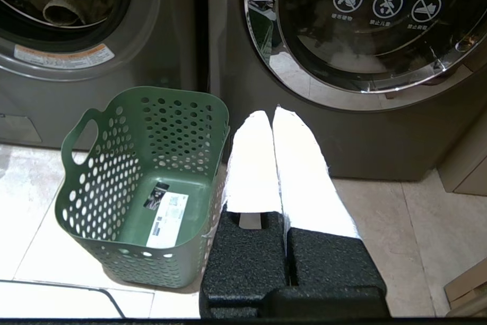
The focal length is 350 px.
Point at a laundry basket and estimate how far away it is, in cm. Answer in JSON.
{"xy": [136, 207], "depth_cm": 92.3}
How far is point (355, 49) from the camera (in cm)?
71.7
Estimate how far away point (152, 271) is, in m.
0.680
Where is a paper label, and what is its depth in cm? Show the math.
Location: (82, 60)
Opposite edges: (16, 57), (114, 56)
Size in pixels = √((114 − 16)² + (57 − 56)²) = 98 px
Real size ≈ 24.1 cm
Depth = focal length × real size / size in pixels = 350 × 24.1 / 98 = 86.1 cm
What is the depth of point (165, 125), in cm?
88.7
